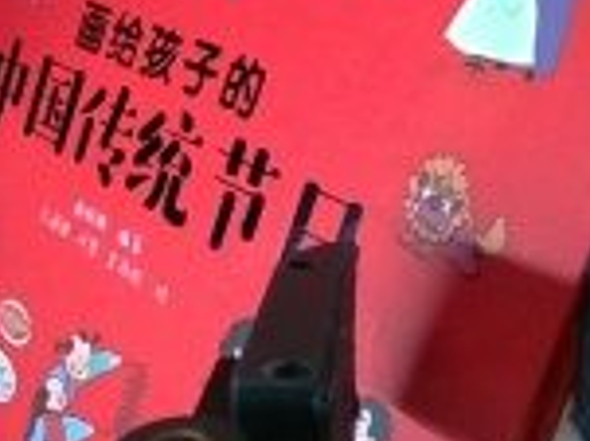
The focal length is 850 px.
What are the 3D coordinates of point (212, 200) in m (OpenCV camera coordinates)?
(-0.013, -0.003, 0.137)

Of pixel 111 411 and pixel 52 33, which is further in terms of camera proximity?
pixel 52 33

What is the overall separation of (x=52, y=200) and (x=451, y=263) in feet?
0.33

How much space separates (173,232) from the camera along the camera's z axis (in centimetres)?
14.4

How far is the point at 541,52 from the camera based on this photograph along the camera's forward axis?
0.304 feet

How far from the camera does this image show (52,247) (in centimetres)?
17.1

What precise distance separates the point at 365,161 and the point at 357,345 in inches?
0.91

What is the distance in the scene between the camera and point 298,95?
12.0cm

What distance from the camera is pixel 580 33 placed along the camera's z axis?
0.09 m

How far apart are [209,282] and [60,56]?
7.0cm

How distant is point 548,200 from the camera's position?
0.298 ft

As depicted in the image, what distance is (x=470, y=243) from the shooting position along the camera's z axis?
0.10 m

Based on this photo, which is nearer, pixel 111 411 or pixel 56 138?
pixel 111 411

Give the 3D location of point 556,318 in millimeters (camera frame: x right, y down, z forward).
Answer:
(28, 11, 89)

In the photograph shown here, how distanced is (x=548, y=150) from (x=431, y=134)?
0.050ft

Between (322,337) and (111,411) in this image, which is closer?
(322,337)

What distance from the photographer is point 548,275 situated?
90 mm

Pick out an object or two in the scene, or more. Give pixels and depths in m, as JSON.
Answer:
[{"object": "red book", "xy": [205, 29], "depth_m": 0.148}]
